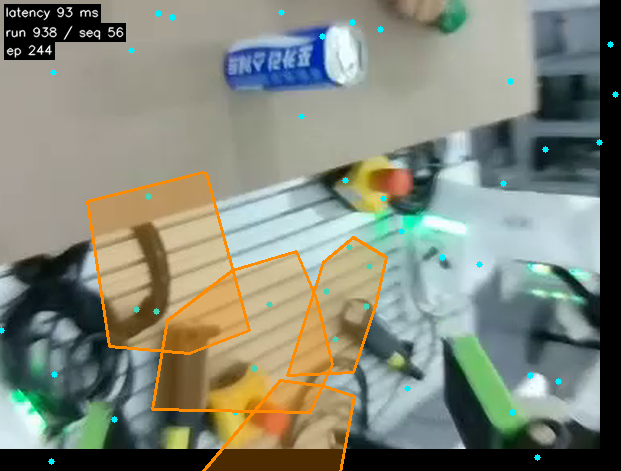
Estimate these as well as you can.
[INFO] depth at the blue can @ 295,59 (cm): 46
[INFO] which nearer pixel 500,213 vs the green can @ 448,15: green can @ 448,15
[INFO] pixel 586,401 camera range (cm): 383
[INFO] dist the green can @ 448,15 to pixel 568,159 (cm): 215
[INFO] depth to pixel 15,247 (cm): 41
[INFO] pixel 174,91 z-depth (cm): 50
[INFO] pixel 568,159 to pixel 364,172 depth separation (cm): 178
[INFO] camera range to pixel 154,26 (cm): 47
